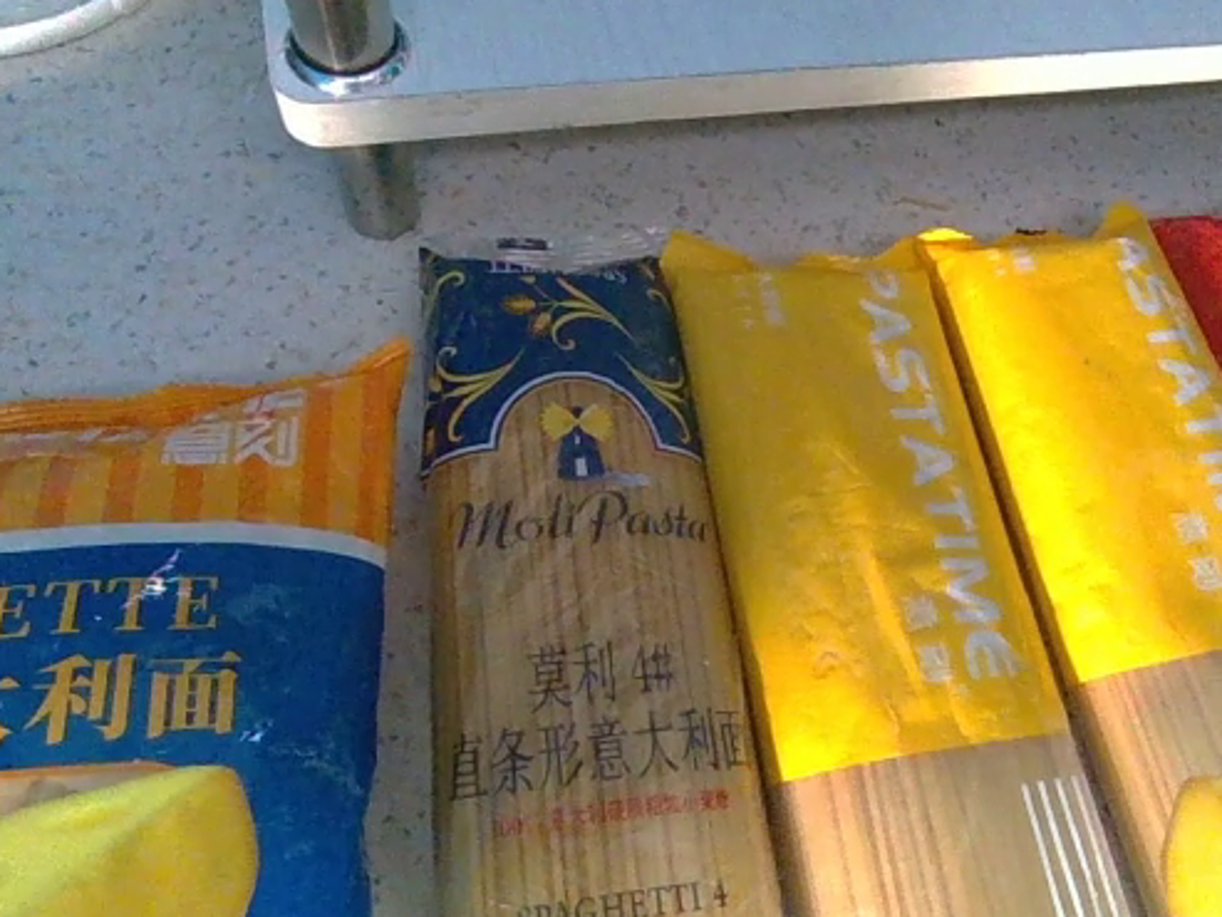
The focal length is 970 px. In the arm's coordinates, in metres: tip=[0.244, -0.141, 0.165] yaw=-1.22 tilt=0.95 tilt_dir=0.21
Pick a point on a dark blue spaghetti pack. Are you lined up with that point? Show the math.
Dark blue spaghetti pack: pixel (581, 697)
Going straight down, the gripper lands at: (598, 895)
Offset right in the image ≈ -0.006 m
Offset up in the image ≈ 0.042 m
Image right, in the arm's axes = (cos(yaw), sin(yaw)) = (cos(-1.22), sin(-1.22)) = (0.344, -0.939)
Image up, in the arm's axes = (-sin(yaw), cos(yaw)) = (0.939, 0.344)
Move = offset right × image right + offset up × image up = -0.006 × (0.344, -0.939) + 0.042 × (0.939, 0.344) = (0.037, 0.020) m
Target = tip + move = (0.244, -0.141) + (0.037, 0.020) = (0.281, -0.121) m
Distance to move = √(0.037² + 0.020²) = 0.042 m
Lined up (within 0.02 m)? 0.042 ≥ 0.02, so no
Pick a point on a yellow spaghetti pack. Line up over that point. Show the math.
Yellow spaghetti pack: pixel (891, 672)
Going straight down, the gripper lands at: (598, 895)
Offset right in the image ≈ 0.069 m
Offset up in the image ≈ 0.051 m
Image right, in the arm's axes = (cos(yaw), sin(yaw)) = (cos(-1.22), sin(-1.22)) = (0.344, -0.939)
Image up, in the arm's axes = (-sin(yaw), cos(yaw)) = (0.939, 0.344)
Move = offset right × image right + offset up × image up = 0.069 × (0.344, -0.939) + 0.051 × (0.939, 0.344) = (0.072, -0.047) m
Target = tip + move = (0.244, -0.141) + (0.072, -0.047) = (0.316, -0.188) m
Distance to move = √(0.072² + (-0.047)²) = 0.086 m
Lined up already (within 0.02 m)? 0.086 ≥ 0.02, so no
